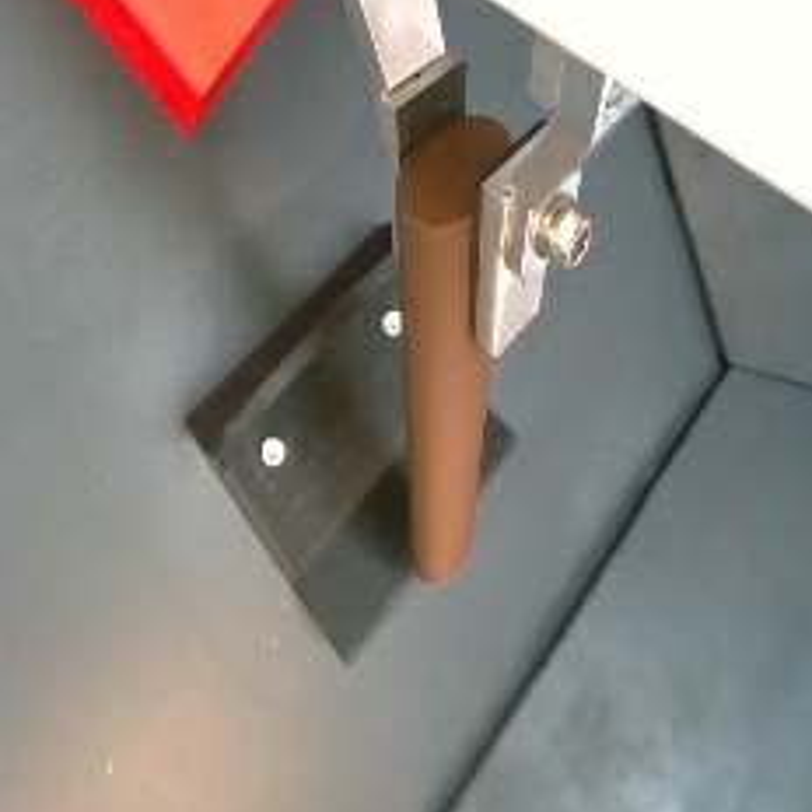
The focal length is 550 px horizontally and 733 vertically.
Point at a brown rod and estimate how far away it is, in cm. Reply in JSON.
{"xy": [439, 180], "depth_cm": 12.7}
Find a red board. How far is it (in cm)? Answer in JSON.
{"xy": [183, 8], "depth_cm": 18.7}
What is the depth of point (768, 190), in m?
0.376
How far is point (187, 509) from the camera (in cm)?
24.1
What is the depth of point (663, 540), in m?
0.376
